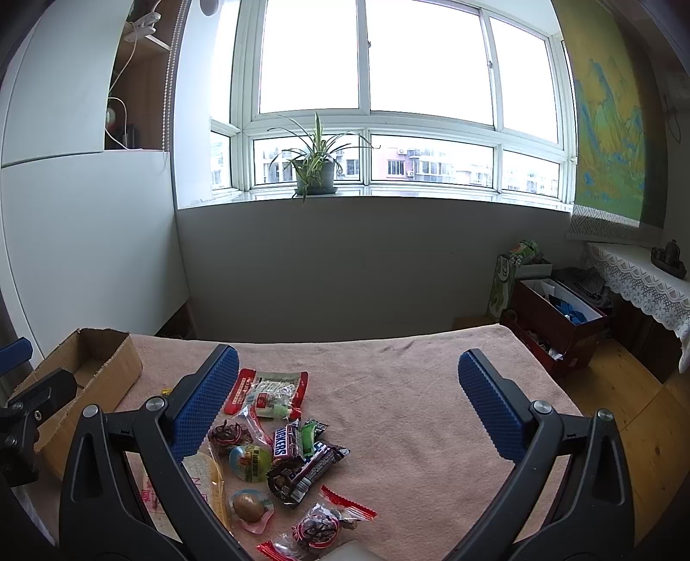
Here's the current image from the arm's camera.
**Question:** How far does the camera sit from the chocolate bars at (298,458)? Roughly is fine.
**Answer:** 0.18 metres, roughly.

**Question:** The spot at (265,420) — depth? Roughly is fine.
**Answer:** Approximately 0.26 metres.

**Question:** I'd like the distance from the camera to the spot at (347,128). Roughly is fine.
**Answer:** Somewhere near 1.36 metres.

**Question:** Camera distance of the spot at (159,98)? Roughly is fine.
**Answer:** Estimated at 0.57 metres.

**Question:** Going by depth from the camera, is the spot at (169,99) the nearer one relative to the spot at (480,307)?
**Answer:** yes

**Question:** How far is the spot at (305,267) from me, looking through this camera? Roughly is fine.
**Answer:** Close to 0.83 metres.

